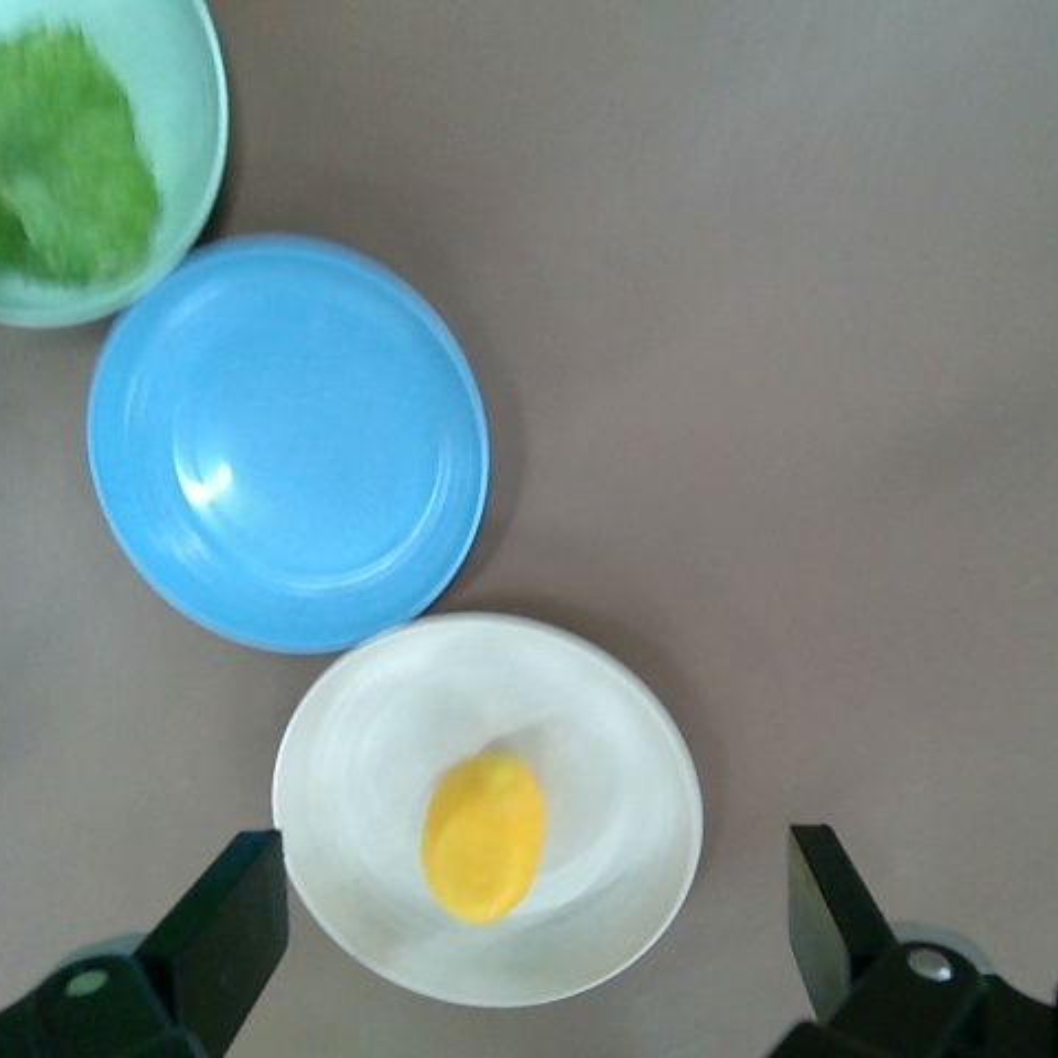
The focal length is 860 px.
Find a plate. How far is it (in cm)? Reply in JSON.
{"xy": [439, 688], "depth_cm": 44.7}
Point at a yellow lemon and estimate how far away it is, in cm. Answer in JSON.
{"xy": [483, 836], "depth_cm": 40.8}
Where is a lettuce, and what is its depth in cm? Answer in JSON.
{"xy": [12, 137], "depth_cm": 36.2}
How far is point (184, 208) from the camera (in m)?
0.385
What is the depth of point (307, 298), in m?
0.397
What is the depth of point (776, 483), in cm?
41.9
